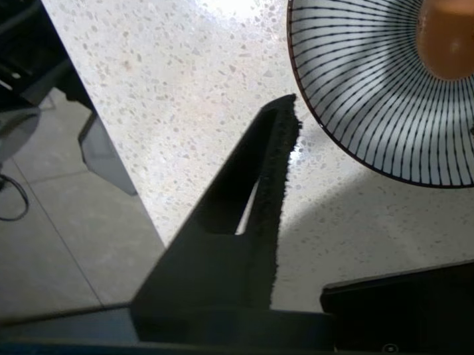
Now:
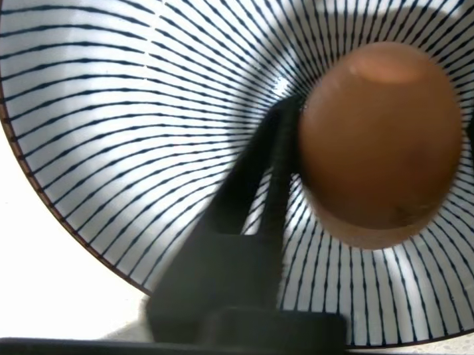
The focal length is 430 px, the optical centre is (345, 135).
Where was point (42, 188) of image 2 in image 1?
[294, 45]
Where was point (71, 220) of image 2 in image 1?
[302, 71]
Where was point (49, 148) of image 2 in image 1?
[300, 24]
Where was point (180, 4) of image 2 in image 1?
out of view
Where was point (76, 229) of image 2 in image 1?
[303, 77]
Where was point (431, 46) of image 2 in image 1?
out of view
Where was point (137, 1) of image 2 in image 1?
out of view
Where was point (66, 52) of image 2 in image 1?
out of view
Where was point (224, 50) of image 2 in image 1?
out of view
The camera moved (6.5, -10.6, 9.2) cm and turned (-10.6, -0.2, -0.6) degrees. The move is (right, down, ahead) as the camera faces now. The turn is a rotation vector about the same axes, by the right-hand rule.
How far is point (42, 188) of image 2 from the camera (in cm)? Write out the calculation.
In image 1: (294, 45)
Lens distortion: small
Corrected for the turn = (294, 45) rotated by (10.6, 0.2, 0.6) degrees = (294, -43)
Shift in x = 294 - 42 = 252 px
Pixels from centre = 294 - 345 = -51 px
Depth = (focal length * move right - pixels from centre * move ahead) / shift = (430 * 6.5 - (-51) * 9.2) / 252 = (2795 - (-469.2)) / 252 = 3264.2 / 252 = 13.0 cm
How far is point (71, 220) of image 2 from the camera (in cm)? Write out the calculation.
In image 1: (302, 71)
Lens distortion: small
Corrected for the turn = (302, 71) rotated by (10.6, 0.2, 0.6) degrees = (303, -14)
Shift in y = -14 - 220 = -234 px
Pixels from centre = -14 - 135 = -149 px
Depth = (focal length * move down - pixels from centre * move ahead) / shift = (430 * (-10.6) - (-149) * 9.2) / (-234) = (-4558 - (-1370.8)) / (-234) = -3187.2 / (-234) = 13.6 cm
